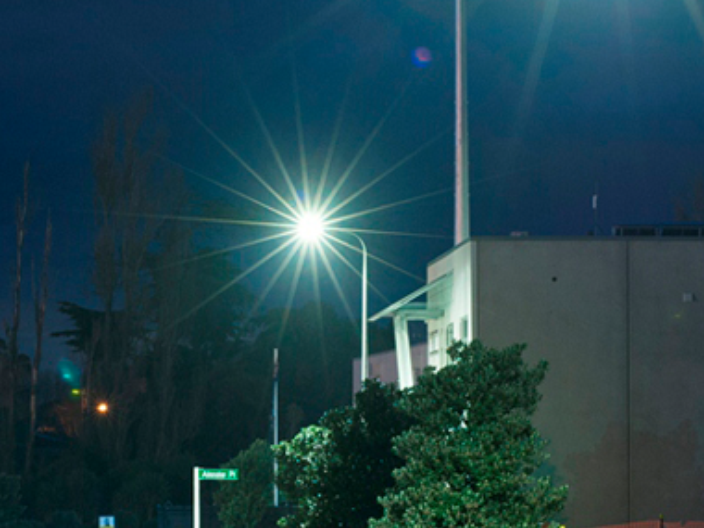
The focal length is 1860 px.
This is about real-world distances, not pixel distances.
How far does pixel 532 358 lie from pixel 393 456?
29.3 ft

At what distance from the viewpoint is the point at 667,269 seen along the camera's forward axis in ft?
144

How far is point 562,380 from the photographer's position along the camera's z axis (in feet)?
143

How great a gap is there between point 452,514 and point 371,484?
6.72 meters

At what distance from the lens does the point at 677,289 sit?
44054mm

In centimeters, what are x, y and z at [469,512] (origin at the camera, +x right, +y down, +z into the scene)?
(173, 369, 2825)

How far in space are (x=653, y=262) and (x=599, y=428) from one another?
4.06 metres

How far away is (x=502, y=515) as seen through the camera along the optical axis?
28309 mm

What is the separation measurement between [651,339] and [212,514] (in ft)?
118

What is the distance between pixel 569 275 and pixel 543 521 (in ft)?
52.0

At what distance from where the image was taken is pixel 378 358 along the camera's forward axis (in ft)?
248

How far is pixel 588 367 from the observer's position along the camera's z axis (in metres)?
43.8

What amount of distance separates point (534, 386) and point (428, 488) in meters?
2.51

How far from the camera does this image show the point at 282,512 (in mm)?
58338

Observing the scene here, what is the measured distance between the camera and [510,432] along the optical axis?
94.6ft

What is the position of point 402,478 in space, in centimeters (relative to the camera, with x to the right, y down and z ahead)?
(76, 331, 2913)

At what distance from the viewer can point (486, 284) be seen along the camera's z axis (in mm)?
43564

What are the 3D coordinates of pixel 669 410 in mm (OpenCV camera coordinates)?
(7252, 3336, 43811)
